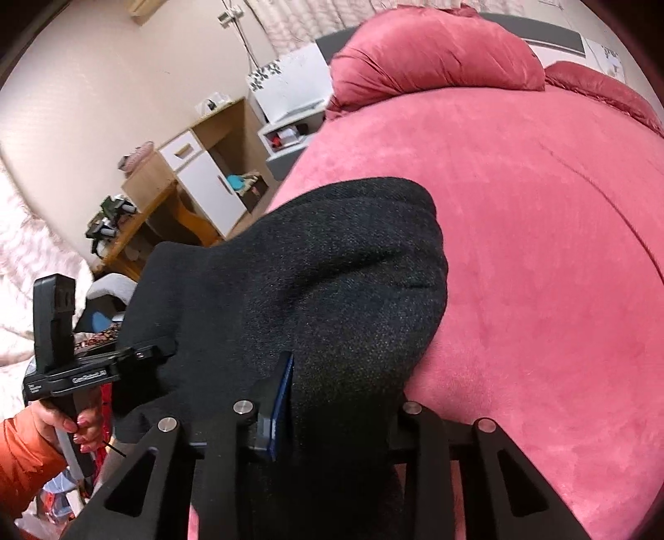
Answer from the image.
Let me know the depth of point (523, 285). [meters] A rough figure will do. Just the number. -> 0.16
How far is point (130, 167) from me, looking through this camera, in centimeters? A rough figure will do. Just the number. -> 109
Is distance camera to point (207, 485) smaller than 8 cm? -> yes
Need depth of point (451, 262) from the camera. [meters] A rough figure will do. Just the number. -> 0.21
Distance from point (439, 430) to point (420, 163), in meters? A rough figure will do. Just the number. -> 0.37
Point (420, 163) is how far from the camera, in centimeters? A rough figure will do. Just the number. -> 33
